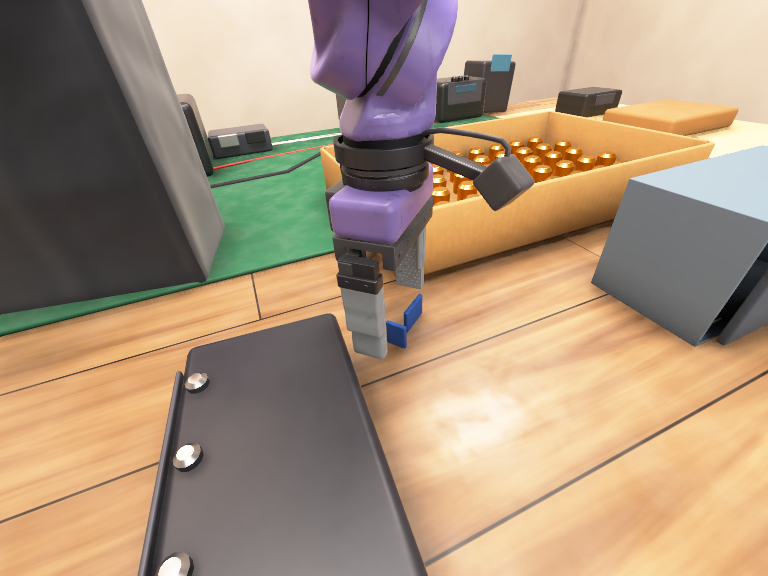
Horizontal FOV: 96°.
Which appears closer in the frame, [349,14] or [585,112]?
[349,14]

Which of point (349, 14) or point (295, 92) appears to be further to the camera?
point (295, 92)

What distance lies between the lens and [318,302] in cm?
42.1

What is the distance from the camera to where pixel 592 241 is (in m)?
0.502

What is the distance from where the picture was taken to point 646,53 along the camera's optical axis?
1872 millimetres

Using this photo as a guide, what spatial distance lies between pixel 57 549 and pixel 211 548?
14.2 centimetres

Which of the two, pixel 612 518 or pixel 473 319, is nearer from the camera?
pixel 612 518

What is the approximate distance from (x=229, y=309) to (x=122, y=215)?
0.517 ft

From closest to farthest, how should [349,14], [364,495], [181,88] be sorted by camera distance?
[349,14], [364,495], [181,88]

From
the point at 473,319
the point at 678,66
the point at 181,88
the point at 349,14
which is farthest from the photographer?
the point at 678,66

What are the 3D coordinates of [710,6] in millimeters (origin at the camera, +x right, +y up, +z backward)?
(1512, 1304, -1590)

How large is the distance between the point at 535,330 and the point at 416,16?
299 mm

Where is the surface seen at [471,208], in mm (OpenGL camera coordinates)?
(104, 95, -409)

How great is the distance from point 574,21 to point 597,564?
9.451 feet

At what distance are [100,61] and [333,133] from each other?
2.873 ft

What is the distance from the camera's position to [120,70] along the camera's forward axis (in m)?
0.326

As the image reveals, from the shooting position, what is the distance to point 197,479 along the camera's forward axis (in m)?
0.202

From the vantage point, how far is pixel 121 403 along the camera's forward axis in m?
0.315

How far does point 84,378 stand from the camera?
342 millimetres

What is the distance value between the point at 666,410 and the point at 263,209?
635 mm

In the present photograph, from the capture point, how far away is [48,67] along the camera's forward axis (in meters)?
0.310

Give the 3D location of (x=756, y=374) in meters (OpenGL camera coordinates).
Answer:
(0.330, -0.077, -0.304)

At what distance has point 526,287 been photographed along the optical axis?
422 millimetres
